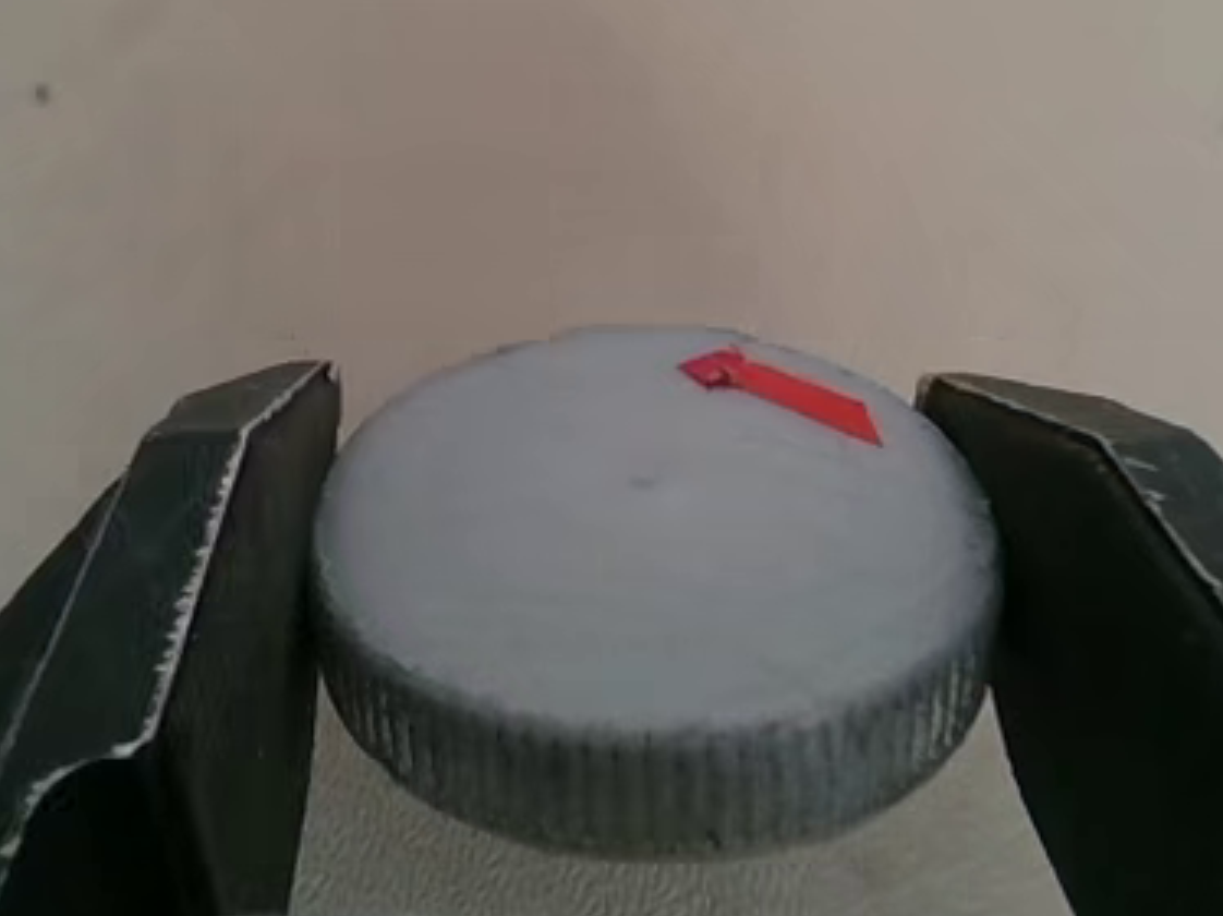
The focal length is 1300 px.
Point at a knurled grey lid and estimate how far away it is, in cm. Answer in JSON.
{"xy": [655, 587], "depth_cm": 7.7}
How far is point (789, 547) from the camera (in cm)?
8.0
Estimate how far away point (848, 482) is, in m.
0.085
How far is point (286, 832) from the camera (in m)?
0.078
